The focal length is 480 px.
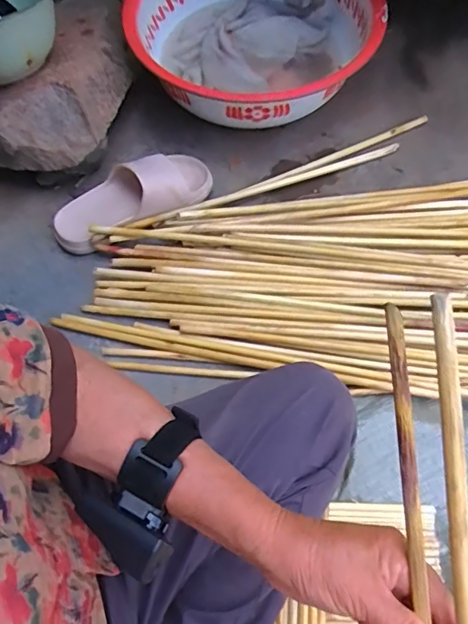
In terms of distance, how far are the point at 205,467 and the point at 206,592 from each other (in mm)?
214

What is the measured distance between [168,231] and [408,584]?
0.548m

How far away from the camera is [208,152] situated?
810mm

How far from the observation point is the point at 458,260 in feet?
2.295

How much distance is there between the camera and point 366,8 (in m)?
0.838

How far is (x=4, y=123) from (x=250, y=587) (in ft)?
2.231

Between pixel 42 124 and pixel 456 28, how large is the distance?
744 mm

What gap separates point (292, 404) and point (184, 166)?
1.451 feet

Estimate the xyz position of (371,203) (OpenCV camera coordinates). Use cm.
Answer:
(20.3, -15.8, 74.1)

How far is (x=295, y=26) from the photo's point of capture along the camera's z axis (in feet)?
2.874

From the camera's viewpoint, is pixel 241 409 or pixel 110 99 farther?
pixel 110 99

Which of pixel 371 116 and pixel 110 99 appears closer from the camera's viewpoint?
pixel 110 99

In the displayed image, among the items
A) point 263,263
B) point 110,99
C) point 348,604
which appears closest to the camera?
point 348,604

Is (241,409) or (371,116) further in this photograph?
(371,116)

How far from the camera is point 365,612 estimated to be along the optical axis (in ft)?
0.862

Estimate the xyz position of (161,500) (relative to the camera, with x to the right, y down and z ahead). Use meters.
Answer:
(-0.047, 0.123, 0.303)

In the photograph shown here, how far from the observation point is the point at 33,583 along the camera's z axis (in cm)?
24.0

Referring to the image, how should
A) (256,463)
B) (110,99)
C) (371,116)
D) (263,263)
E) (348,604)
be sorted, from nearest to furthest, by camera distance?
1. (348,604)
2. (256,463)
3. (263,263)
4. (110,99)
5. (371,116)

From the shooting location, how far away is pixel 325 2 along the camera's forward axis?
889mm

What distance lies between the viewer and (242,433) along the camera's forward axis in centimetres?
44.9

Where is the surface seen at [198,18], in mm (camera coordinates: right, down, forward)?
(-65, -522, 907)

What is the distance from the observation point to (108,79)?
774mm

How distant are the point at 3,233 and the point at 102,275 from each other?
0.658 feet
